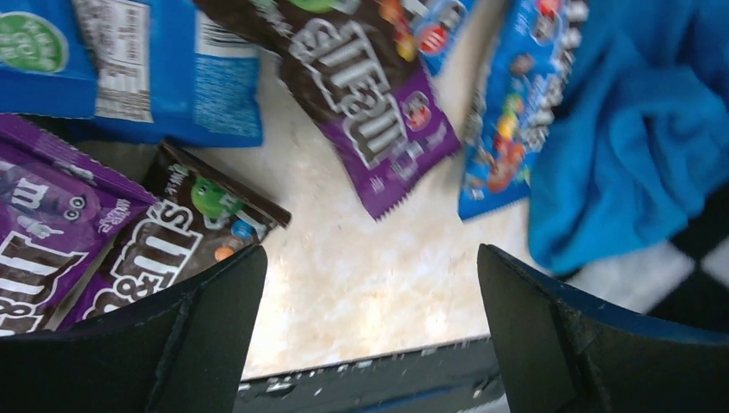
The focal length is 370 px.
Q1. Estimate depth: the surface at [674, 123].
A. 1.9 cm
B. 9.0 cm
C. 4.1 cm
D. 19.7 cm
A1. D

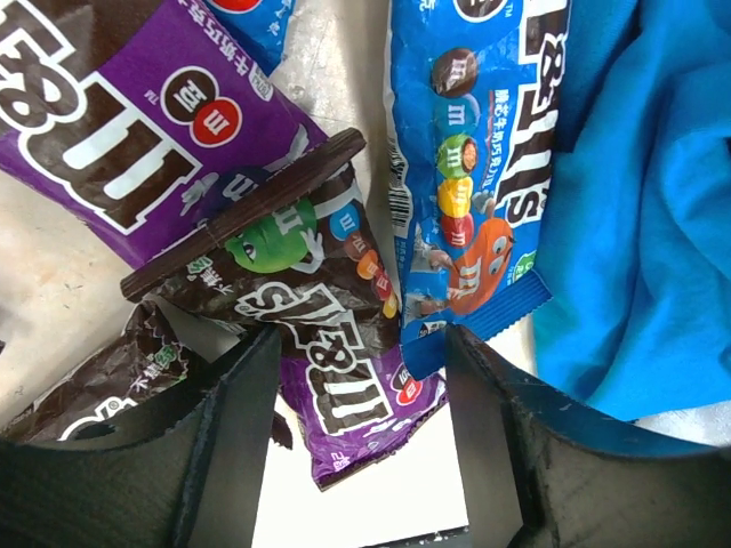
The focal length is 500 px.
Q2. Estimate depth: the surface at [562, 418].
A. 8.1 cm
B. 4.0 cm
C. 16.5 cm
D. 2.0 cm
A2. A

